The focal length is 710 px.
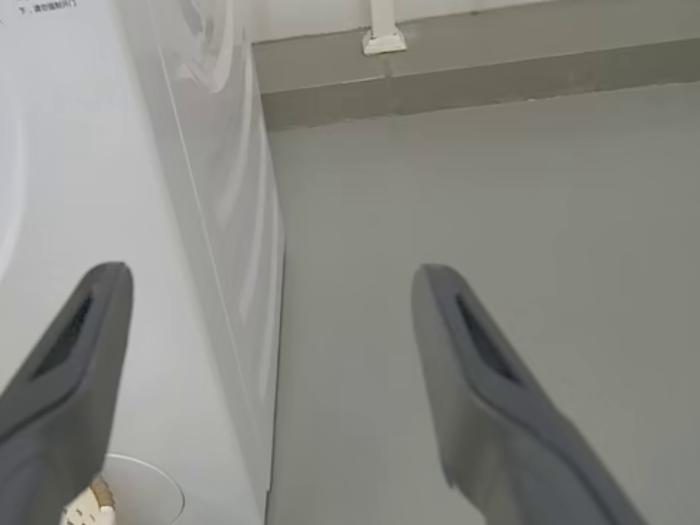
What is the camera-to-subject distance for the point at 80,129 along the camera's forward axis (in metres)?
0.358

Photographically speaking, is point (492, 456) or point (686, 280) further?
point (686, 280)

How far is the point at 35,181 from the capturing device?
375mm

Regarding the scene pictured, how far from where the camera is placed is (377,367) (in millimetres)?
762

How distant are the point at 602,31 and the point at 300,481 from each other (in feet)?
3.154

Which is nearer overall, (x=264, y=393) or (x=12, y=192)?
(x=12, y=192)

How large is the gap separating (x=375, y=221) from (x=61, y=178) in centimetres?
63.1

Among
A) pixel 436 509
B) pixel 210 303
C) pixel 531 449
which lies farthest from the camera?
pixel 436 509

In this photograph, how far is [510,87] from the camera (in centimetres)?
121.5

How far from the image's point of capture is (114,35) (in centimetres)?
33.2

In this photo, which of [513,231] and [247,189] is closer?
[247,189]

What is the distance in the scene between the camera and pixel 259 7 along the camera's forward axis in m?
1.317

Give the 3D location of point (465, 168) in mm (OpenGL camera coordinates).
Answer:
(163, 139, -1069)

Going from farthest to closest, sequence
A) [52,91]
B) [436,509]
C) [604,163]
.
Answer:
[604,163] → [436,509] → [52,91]

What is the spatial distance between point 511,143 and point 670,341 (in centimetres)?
44.4

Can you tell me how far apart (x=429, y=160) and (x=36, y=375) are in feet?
3.404

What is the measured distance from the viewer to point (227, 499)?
1.830ft

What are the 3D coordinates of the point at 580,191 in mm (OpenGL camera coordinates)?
(299, 95, -987)

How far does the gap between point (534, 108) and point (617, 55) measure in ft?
0.498

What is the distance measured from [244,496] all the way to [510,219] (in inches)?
21.44

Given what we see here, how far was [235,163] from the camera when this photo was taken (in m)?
0.599

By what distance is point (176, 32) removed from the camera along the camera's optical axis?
17.18 inches

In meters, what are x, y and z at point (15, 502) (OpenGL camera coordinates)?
(-0.032, -0.023, -0.065)
